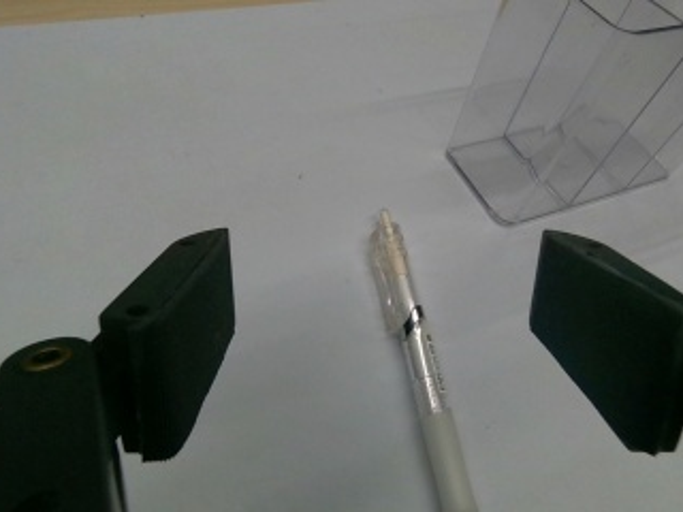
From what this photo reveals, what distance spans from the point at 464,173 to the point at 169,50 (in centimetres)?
18.9

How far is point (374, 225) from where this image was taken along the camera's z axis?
0.220 m

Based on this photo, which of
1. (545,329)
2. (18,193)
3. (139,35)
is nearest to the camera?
(545,329)

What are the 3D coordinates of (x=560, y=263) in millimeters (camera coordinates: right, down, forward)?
(46, 2, 97)

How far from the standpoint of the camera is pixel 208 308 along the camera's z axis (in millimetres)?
88

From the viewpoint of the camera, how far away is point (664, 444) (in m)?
0.073

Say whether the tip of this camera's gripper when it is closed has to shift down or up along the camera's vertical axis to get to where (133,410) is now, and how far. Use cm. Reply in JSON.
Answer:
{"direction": "down", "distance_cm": 1.7}

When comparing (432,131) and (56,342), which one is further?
(432,131)

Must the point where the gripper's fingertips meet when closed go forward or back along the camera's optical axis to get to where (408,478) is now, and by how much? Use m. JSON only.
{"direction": "forward", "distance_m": 0.045}

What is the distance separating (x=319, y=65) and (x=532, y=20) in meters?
0.141

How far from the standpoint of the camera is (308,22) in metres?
0.314

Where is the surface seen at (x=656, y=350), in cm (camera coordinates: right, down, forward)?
(5.1, 1.5, 7.3)

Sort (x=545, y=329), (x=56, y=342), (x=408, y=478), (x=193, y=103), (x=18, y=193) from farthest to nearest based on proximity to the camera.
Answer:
(x=193, y=103), (x=18, y=193), (x=408, y=478), (x=545, y=329), (x=56, y=342)

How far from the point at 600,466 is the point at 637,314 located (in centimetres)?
12.1

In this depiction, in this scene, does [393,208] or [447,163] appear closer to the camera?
[393,208]

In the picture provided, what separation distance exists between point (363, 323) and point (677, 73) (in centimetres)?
16.1

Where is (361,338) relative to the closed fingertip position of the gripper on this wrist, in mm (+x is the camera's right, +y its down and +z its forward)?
(-5, 25, 72)

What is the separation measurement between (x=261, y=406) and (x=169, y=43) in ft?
0.751

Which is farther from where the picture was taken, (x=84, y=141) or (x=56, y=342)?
(x=84, y=141)

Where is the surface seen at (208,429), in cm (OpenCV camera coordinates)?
(-4.6, 6.0, 16.0)

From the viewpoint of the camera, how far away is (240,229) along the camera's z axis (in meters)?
0.209

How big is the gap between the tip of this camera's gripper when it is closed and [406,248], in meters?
0.100

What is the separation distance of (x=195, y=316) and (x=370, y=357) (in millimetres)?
110

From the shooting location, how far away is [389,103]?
27.4 cm

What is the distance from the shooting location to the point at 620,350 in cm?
8.1

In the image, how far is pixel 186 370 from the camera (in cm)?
7.9

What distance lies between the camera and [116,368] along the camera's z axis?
7.2 cm
